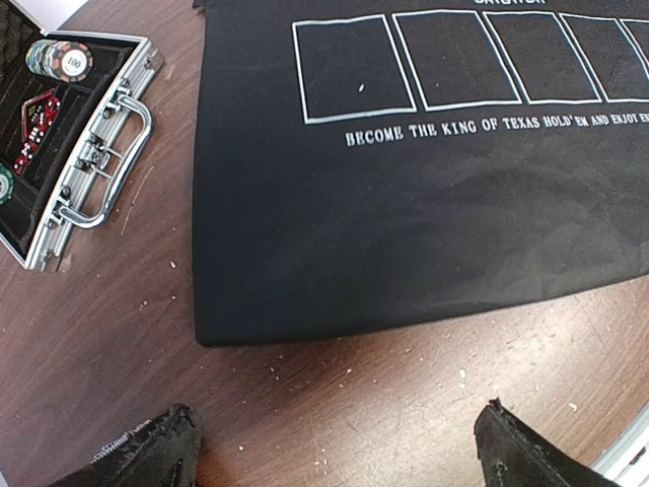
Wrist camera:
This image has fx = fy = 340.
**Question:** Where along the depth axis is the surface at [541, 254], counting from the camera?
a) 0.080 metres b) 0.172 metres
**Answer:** b

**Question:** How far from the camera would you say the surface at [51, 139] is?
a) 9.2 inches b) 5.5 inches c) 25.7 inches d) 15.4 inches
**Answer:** a

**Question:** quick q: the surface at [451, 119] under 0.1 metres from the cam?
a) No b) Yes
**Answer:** a

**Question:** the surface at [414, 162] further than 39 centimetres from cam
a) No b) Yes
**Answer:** a

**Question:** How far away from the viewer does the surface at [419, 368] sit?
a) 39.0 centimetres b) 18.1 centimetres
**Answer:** b

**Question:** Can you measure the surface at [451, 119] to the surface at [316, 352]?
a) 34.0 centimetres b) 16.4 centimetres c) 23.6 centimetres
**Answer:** b

